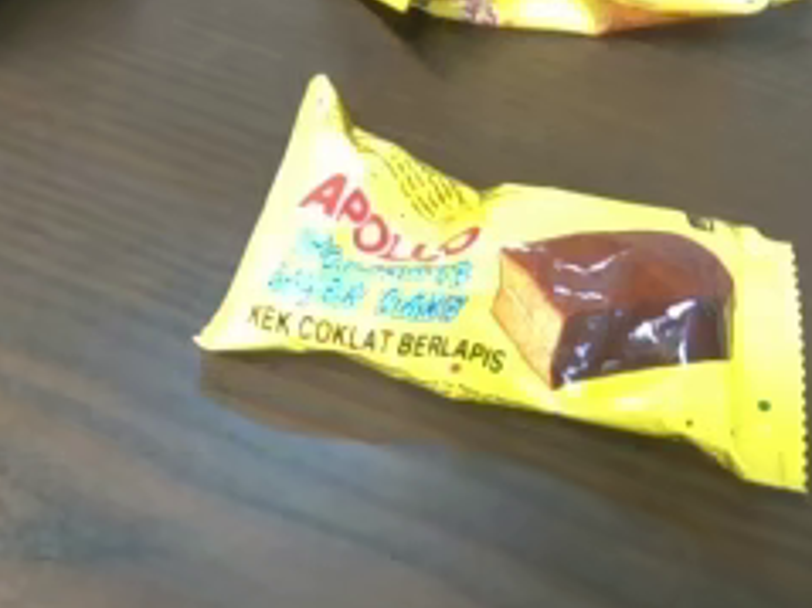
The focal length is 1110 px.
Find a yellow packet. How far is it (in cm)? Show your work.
Location: (579, 307)
Edges: (263, 214), (798, 343)
Size in the image = √((798 - 263)² + (343 - 214)²) = 550 px
Actual size ≈ 10.2 cm
Distance from the camera = focal length × actual size / size in the image = 1110 × 10.2 / 550 = 20.6 cm
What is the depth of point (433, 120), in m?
0.244
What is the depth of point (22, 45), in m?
0.238
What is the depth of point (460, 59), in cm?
25.4
